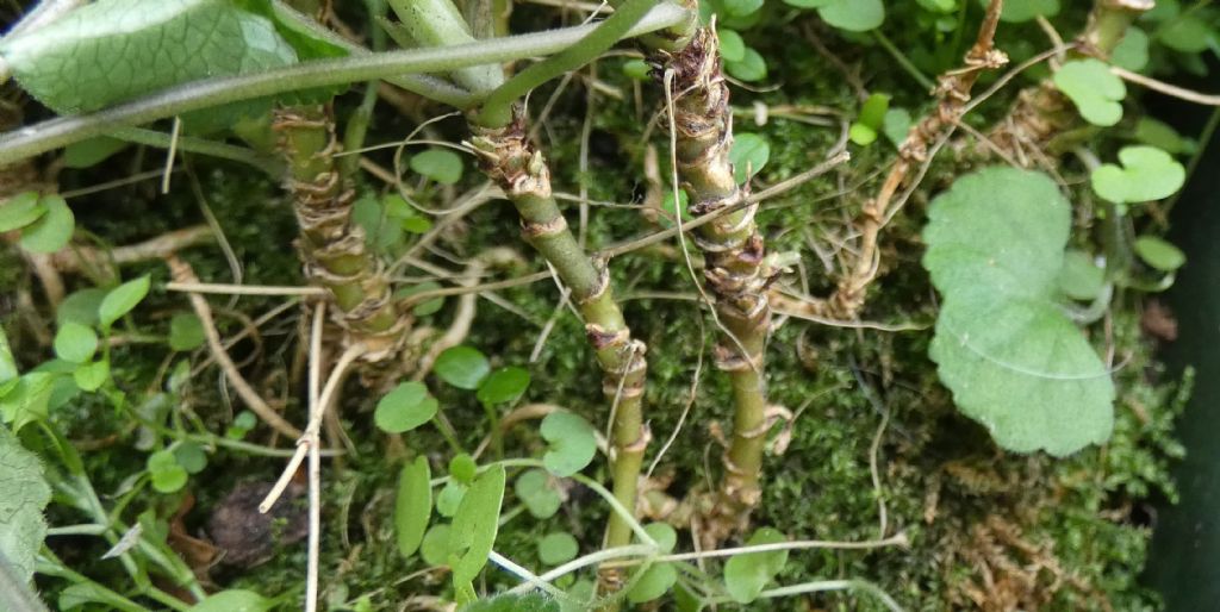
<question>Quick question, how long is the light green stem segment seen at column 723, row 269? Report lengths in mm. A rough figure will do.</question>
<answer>62 mm</answer>
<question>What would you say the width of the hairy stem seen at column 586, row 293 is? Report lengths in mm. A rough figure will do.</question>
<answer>5 mm</answer>
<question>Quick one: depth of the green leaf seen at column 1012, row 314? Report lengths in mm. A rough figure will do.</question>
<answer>168 mm</answer>
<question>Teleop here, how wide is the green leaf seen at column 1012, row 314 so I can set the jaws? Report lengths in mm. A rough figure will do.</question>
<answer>18 mm</answer>
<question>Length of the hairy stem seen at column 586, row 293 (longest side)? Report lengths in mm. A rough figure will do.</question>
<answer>58 mm</answer>
